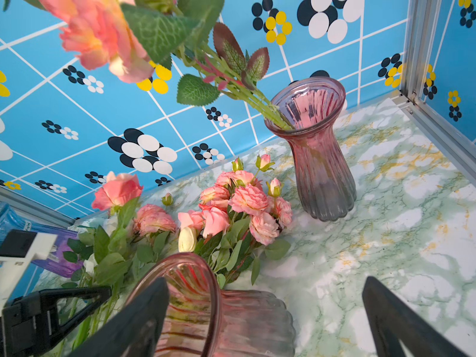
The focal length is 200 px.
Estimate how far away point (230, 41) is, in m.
0.169
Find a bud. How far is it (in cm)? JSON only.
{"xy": [166, 200], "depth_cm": 54.4}
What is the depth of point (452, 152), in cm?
37.0
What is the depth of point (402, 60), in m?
0.485
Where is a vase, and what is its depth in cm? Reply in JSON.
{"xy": [309, 102], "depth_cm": 26.6}
